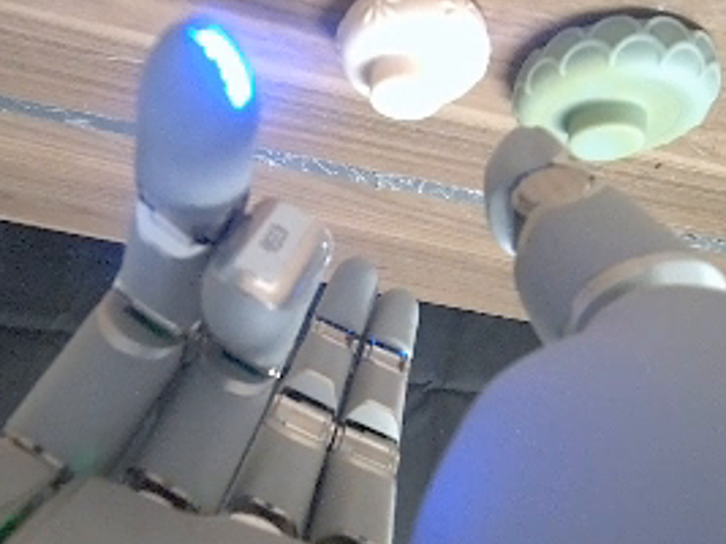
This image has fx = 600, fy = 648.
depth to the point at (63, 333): 558 millimeters
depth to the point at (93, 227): 502 millimeters
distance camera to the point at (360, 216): 405 millimeters
